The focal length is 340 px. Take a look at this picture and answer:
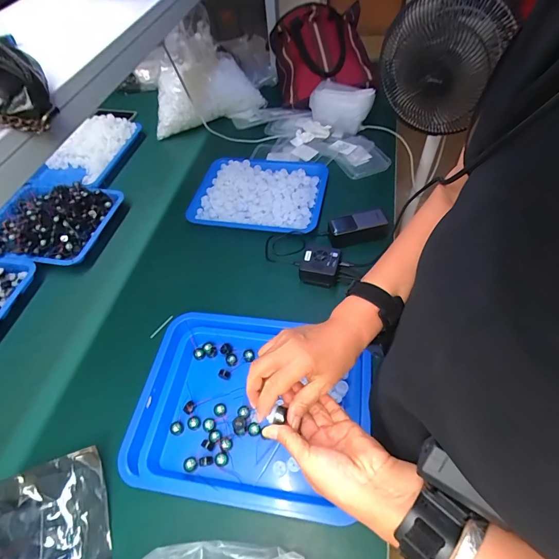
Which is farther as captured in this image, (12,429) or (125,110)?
(125,110)

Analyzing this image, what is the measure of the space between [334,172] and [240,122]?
0.352 m

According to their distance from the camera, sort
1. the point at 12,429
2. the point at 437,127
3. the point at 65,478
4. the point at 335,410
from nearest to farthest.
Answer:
the point at 335,410
the point at 65,478
the point at 12,429
the point at 437,127

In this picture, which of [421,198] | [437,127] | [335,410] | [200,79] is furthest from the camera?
[421,198]

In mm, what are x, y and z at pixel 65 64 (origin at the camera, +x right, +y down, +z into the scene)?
(-540, -542, 863)

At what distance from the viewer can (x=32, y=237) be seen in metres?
0.791

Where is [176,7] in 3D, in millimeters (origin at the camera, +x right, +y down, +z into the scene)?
(-185, -487, 613)

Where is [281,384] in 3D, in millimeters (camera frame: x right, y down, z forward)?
(2, 108, 351)

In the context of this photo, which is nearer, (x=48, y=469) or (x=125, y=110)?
(x=48, y=469)

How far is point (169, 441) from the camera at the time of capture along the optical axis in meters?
0.560

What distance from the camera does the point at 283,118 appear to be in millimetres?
1046

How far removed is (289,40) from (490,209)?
1.045 m

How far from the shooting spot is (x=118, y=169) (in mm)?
971

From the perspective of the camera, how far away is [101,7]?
2.071ft

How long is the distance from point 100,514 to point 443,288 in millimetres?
578

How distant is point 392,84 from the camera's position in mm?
790

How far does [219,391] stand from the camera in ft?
1.982

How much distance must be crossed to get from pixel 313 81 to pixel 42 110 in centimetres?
97.4

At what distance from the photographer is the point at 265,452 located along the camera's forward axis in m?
0.538

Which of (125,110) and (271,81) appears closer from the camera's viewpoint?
(125,110)

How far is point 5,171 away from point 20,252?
0.539 m

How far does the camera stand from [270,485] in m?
0.514

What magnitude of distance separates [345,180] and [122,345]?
709mm
